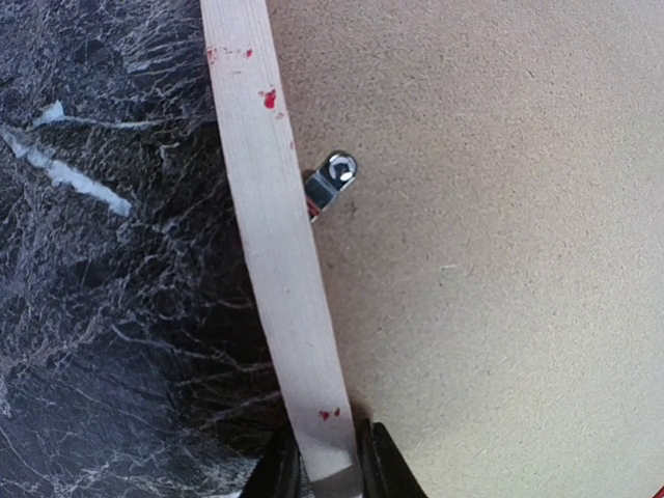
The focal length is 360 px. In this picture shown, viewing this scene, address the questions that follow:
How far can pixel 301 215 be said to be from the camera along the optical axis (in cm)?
8.0

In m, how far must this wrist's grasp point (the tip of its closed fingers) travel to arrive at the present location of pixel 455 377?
0.041

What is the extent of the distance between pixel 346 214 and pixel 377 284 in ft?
0.065

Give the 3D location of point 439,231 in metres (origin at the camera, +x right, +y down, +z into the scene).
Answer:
(0.031, -0.005, 0.092)

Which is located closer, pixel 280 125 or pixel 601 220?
pixel 280 125

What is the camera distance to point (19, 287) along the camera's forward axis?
0.083 metres

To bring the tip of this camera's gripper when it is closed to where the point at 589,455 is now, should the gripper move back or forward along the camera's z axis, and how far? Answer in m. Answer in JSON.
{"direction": "forward", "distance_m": 0.019}

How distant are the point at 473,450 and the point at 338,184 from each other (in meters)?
0.099

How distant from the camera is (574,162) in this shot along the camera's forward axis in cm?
9.5

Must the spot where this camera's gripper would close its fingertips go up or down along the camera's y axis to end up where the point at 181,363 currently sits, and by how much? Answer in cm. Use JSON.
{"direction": "up", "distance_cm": 2.1}

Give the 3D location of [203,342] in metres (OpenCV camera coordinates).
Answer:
(-0.034, 0.026, 0.095)

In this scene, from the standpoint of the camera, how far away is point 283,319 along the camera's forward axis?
0.079m

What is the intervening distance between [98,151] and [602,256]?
16.6cm

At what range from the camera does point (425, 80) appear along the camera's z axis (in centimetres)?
8.8

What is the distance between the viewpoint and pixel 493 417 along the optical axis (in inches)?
3.96

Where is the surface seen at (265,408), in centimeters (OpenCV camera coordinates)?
(-1.8, 4.8, 10.0)

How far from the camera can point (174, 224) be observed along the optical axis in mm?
91

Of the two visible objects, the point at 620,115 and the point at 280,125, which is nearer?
the point at 280,125

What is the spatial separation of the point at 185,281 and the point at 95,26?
0.085 metres

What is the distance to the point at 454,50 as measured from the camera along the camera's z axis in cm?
8.8

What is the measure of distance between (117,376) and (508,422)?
0.423ft

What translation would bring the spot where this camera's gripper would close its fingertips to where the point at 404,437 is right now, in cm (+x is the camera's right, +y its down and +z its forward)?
(2.3, 0.4, 0.7)

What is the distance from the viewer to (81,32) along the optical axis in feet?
0.256

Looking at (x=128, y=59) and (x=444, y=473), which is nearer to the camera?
(x=128, y=59)
